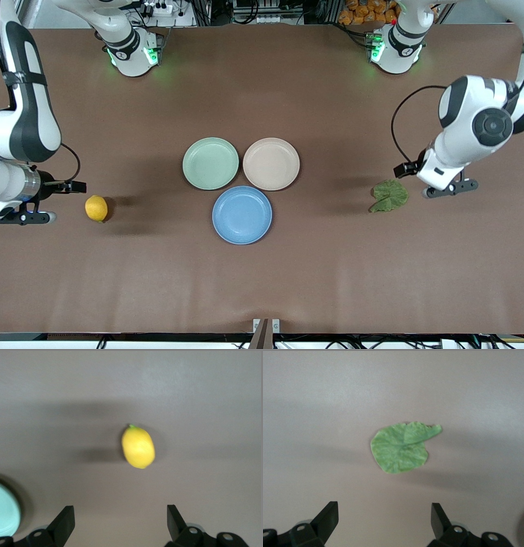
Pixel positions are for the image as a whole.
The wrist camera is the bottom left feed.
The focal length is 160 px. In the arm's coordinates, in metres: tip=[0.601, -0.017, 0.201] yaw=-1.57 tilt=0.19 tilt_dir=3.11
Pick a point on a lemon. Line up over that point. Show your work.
Lemon: pixel (138, 446)
Where the gripper would land: (125, 456)
Offset right in the image ≈ 0.025 m
Offset up in the image ≈ 0.022 m
Image right, in the arm's axes = (cos(yaw), sin(yaw)) = (cos(-1.57), sin(-1.57)) = (0.001, -1.000)
Image up, in the arm's axes = (-sin(yaw), cos(yaw)) = (1.000, 0.001)
Move = offset right × image right + offset up × image up = 0.025 × (0.001, -1.000) + 0.022 × (1.000, 0.001) = (0.022, -0.025) m
Target = tip + move = (0.601, -0.017) + (0.022, -0.025) = (0.623, -0.042) m
Length of the move = √(0.022² + (-0.025)²) = 0.033 m
Already lined up (within 0.02 m)? 0.033 ≥ 0.02, so no
